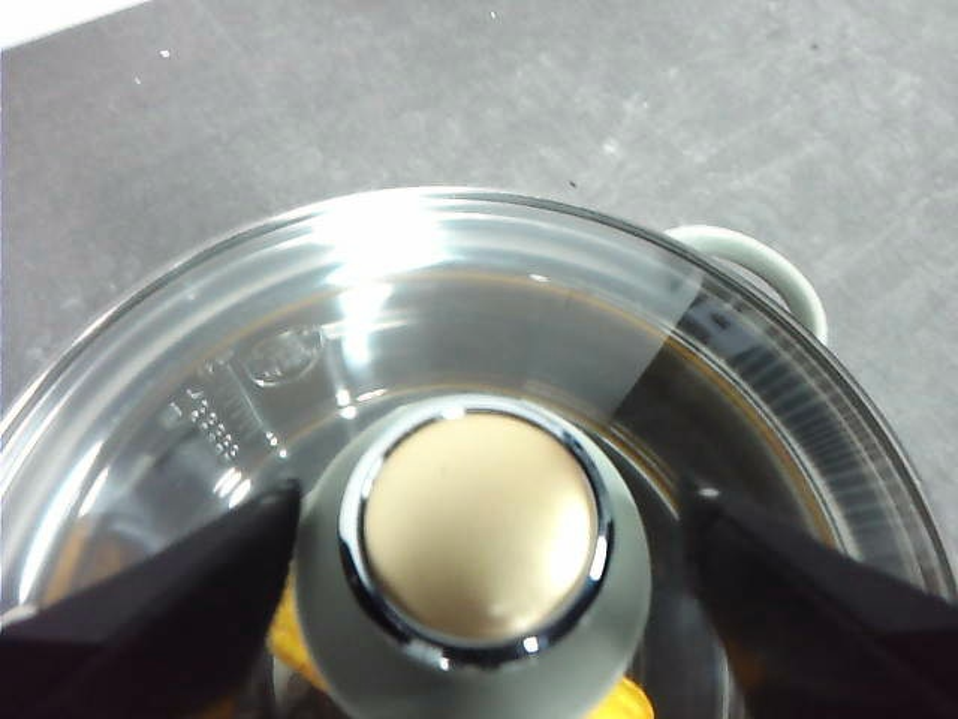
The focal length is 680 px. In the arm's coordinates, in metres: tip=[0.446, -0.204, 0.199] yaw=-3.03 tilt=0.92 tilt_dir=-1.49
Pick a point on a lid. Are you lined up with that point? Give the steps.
Lid: pixel (228, 381)
Where the gripper would land, going straight down: (489, 497)
Offset right in the picture ≈ -0.076 m
Offset up in the picture ≈ 0.057 m
Picture right, in the arm's axes = (cos(yaw), sin(yaw)) = (cos(-3.03), sin(-3.03)) = (-0.994, -0.111)
Picture up, in the arm's axes = (-sin(yaw), cos(yaw)) = (0.111, -0.994)
Move = offset right · picture right + offset up · picture up = -0.076 · (-0.994, -0.111) + 0.057 · (0.111, -0.994) = (0.082, -0.048) m
Target = tip + move = (0.446, -0.204) + (0.082, -0.048) = (0.528, -0.252) m
Distance to move = √(0.082² + (-0.048)²) = 0.095 m
Lined up (within 0.02 m)? 0.095 ≥ 0.02, so no
